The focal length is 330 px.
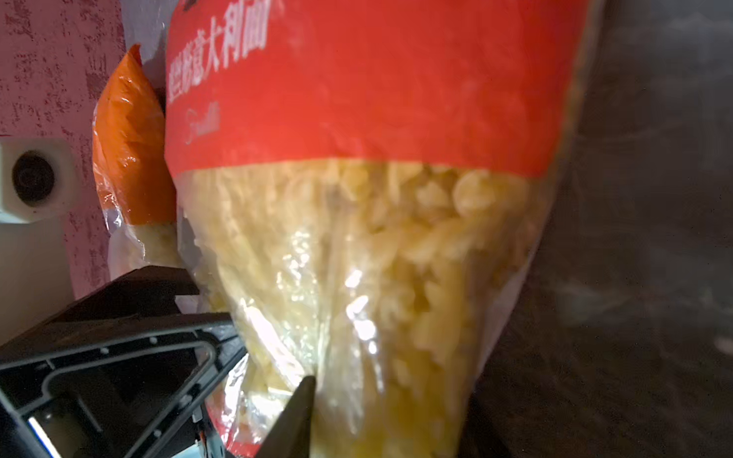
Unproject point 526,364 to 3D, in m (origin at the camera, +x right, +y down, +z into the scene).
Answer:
(0.043, 0.034, 0.091)

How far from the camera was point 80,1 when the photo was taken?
48.1 cm

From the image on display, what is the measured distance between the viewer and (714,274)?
5.9 centimetres

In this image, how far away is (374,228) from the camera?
0.210 ft

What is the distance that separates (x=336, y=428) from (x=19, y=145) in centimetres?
16.1

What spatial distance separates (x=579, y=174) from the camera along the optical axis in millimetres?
73

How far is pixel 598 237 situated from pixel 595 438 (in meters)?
0.046

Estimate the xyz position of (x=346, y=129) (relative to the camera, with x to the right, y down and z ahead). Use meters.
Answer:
(-0.004, -0.018, 0.063)

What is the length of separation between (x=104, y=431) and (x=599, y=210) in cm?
18.0

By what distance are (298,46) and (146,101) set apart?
0.322m

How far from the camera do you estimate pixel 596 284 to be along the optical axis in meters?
0.075

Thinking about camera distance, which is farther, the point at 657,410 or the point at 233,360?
the point at 233,360

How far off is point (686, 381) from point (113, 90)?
0.408m

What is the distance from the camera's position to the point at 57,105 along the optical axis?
49.4 centimetres

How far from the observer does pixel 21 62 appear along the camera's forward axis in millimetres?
460

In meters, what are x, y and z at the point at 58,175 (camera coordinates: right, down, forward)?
(-0.137, -0.023, 0.151)

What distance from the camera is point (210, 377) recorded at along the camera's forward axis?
0.461 ft

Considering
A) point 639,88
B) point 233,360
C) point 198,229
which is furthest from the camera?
point 233,360

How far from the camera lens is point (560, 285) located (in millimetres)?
81

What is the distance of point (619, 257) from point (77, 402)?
0.601ft

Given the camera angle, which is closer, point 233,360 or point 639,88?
point 639,88

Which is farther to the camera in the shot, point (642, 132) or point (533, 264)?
point (533, 264)

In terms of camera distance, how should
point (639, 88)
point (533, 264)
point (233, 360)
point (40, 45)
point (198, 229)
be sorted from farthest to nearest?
point (40, 45)
point (233, 360)
point (198, 229)
point (533, 264)
point (639, 88)
